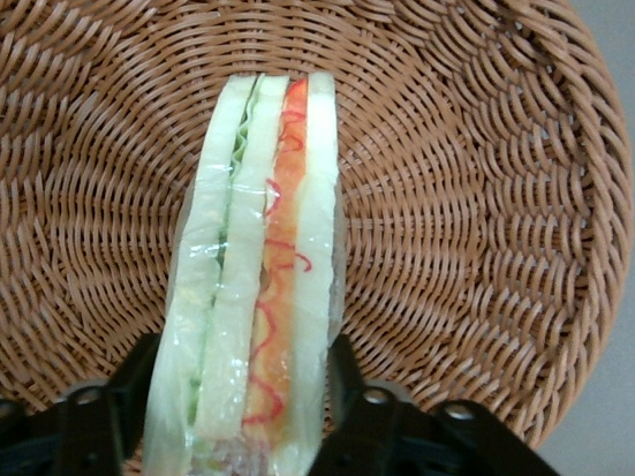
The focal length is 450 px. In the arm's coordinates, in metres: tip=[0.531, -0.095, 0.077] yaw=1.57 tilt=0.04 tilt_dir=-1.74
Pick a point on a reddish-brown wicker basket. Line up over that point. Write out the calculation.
Reddish-brown wicker basket: at (462, 159)
Going straight down, the gripper lands at: (247, 354)
Offset right in the image ≈ 0.096 m
Offset up in the image ≈ 0.067 m
Image right, in the arm's axes = (cos(yaw), sin(yaw)) = (cos(1.57), sin(1.57)) = (0.001, 1.000)
Image up, in the arm's axes = (-sin(yaw), cos(yaw)) = (-1.000, 0.001)
Move = offset right * image right + offset up * image up = 0.096 * (0.001, 1.000) + 0.067 * (-1.000, 0.001) = (-0.067, 0.096) m
Goal = tip + move = (0.531, -0.095) + (-0.067, 0.096) = (0.464, 0.001) m
Distance to move = sqrt((-0.067)^2 + 0.096^2) = 0.117 m
Lined up before the move (within 0.02 m)? 0.117 >= 0.02, so no
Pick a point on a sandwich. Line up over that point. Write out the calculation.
Sandwich: at (255, 274)
Going straight down, the gripper lands at: (247, 354)
Offset right in the image ≈ 0.005 m
Offset up in the image ≈ 0.037 m
Image right, in the arm's axes = (cos(yaw), sin(yaw)) = (cos(1.57), sin(1.57)) = (0.001, 1.000)
Image up, in the arm's axes = (-sin(yaw), cos(yaw)) = (-1.000, 0.001)
Move = offset right * image right + offset up * image up = 0.005 * (0.001, 1.000) + 0.037 * (-1.000, 0.001) = (-0.037, 0.005) m
Goal = tip + move = (0.531, -0.095) + (-0.037, 0.005) = (0.494, -0.090) m
Distance to move = sqrt((-0.037)^2 + 0.005^2) = 0.037 m
Lined up before the move (within 0.02 m)? 0.037 >= 0.02, so no
